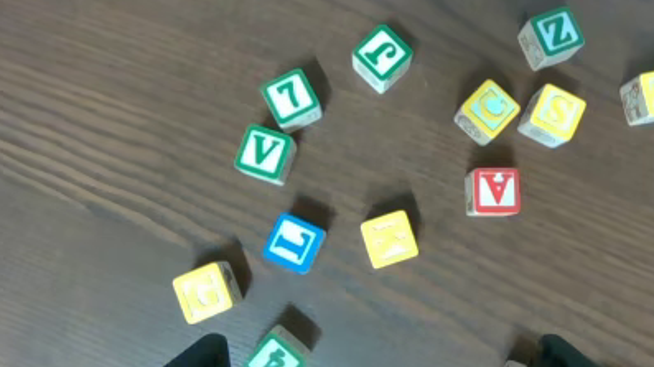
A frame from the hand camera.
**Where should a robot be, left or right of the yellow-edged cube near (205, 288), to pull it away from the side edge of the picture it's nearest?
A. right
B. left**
A

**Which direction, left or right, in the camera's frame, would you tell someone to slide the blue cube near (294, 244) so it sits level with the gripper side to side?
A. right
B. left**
A

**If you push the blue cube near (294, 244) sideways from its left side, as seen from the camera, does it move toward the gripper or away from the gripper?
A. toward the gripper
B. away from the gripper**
A

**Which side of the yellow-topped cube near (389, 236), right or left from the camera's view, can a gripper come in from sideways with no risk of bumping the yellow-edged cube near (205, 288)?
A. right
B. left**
A

